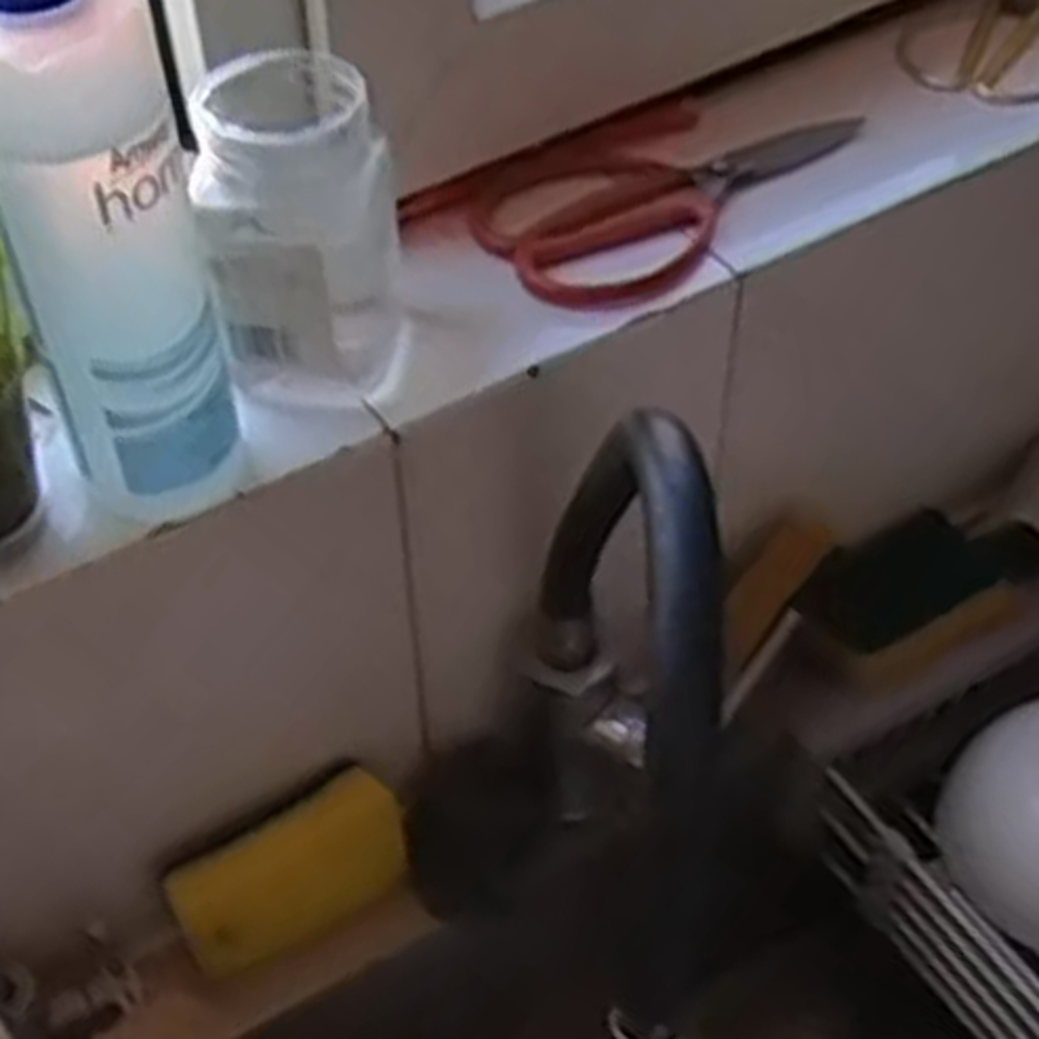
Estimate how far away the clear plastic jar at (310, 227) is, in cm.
59.4
